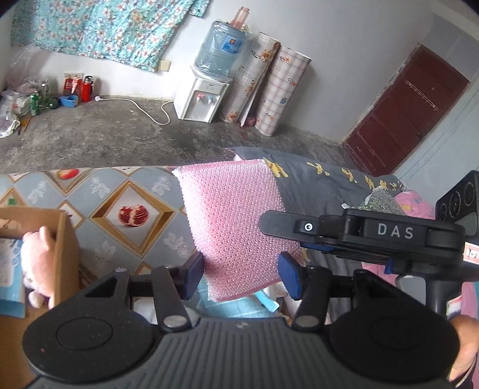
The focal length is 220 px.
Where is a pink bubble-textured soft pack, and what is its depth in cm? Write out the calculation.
Location: (227, 196)
Edge pixels: (223, 162), (259, 289)
Size in pixels = sqrt((259 - 223)^2 + (289 - 162)^2) = 132 px
Real size: about 9.7 cm
Depth = focal length * real size / size in pixels = 220 * 9.7 / 132 = 16.2 cm
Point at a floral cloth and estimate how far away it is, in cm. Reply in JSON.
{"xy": [132, 33], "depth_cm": 98.5}
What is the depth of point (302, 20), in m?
1.268
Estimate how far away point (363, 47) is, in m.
1.549
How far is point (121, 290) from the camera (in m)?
0.073
